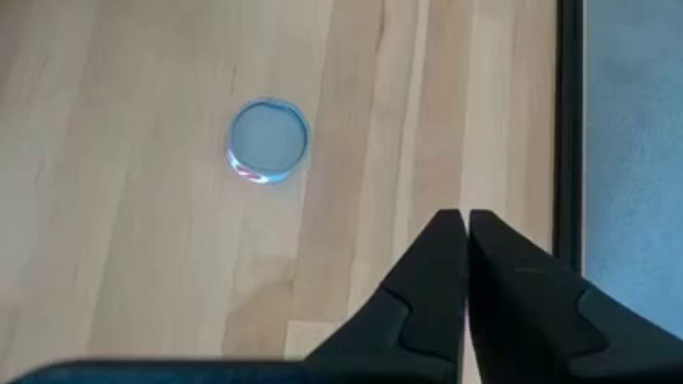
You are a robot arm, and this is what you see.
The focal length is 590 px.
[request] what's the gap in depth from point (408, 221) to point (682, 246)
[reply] 43.3in
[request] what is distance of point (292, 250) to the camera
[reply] 19.5in
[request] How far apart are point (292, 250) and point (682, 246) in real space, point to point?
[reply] 60.0in
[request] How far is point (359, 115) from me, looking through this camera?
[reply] 20.9in
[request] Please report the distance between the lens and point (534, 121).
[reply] 22.6in
